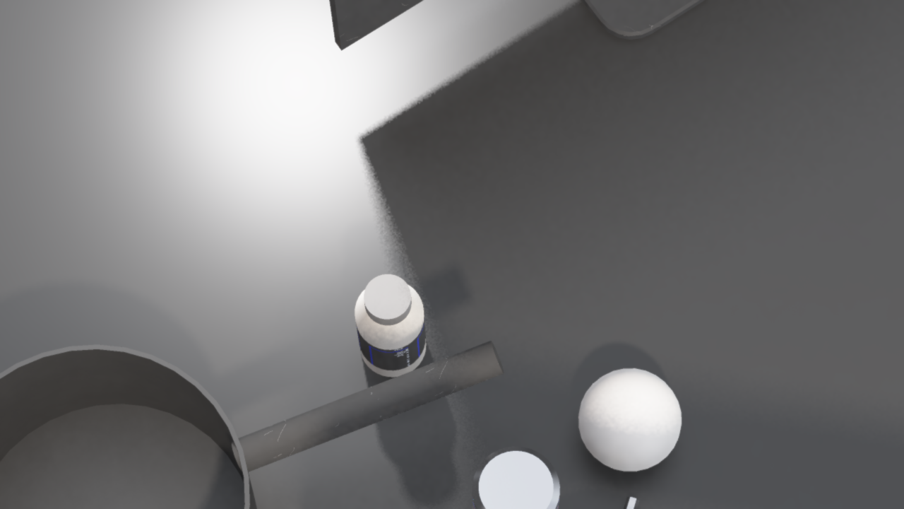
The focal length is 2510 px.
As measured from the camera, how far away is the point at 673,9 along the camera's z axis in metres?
1.750

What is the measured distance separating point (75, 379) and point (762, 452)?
0.451 metres

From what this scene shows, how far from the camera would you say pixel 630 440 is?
1.595m

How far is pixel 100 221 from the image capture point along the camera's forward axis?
1.714 meters

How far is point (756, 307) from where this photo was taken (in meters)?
1.687

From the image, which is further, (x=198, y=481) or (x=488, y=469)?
(x=198, y=481)

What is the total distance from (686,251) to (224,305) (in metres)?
0.315

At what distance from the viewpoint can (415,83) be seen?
1745 mm

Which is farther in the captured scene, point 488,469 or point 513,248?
point 513,248

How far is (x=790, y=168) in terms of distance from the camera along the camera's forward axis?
172.0 centimetres

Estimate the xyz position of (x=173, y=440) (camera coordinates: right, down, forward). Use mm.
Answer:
(-184, 123, 1657)

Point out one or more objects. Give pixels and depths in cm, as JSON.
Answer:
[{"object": "ball", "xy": [629, 420], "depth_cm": 159.3}]

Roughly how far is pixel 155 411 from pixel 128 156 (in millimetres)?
185

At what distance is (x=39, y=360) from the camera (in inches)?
61.54

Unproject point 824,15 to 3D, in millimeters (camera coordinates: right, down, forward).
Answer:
(261, -167, 1758)

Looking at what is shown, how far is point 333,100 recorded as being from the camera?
5.714ft

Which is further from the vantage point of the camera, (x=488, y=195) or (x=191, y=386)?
(x=488, y=195)

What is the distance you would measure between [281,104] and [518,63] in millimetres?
167
